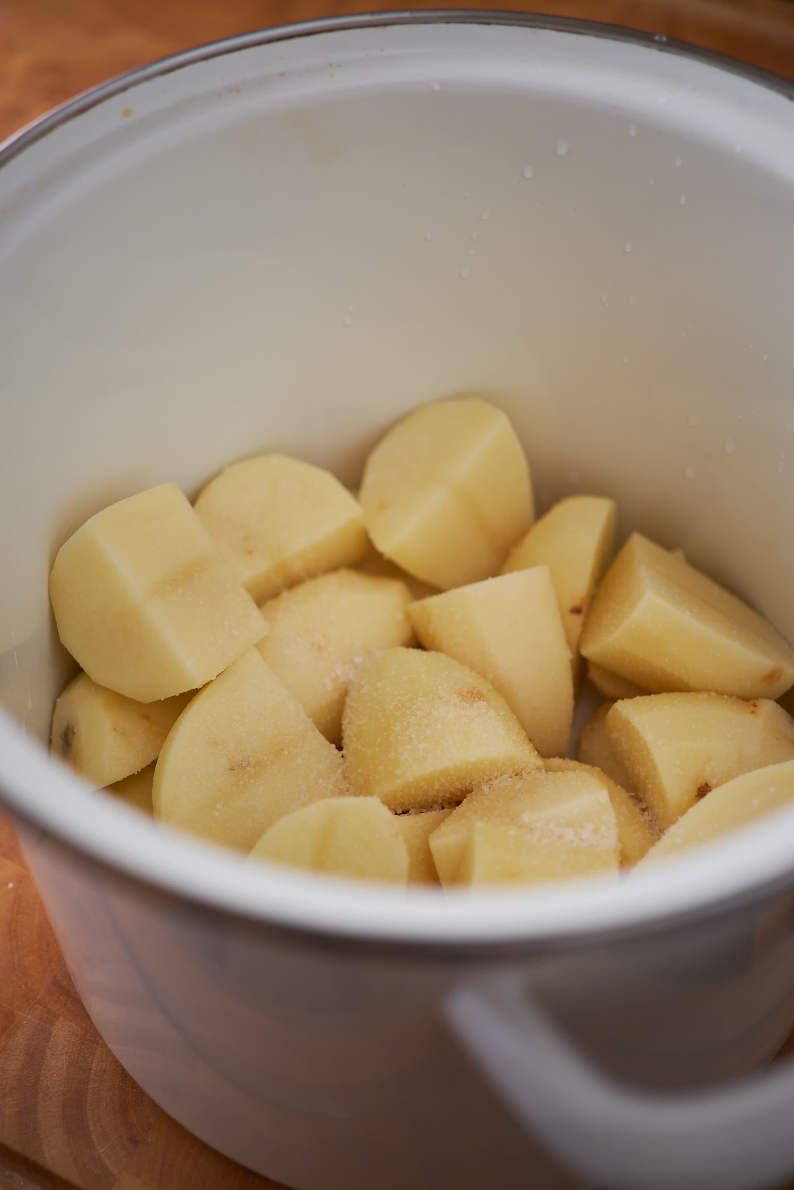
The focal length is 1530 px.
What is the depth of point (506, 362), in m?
0.401
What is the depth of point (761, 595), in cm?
39.5
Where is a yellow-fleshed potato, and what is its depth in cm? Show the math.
Position in the image: (150, 597)
Endpoints: (91, 519), (210, 678)
Size in pixels = √((210 - 91)² + (678 - 519)²) = 199 px
True size ≈ 4.6 cm
Distance = focal length × true size / size in pixels = 1530 × 4.6 / 199 = 35.4 cm
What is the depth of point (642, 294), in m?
0.378
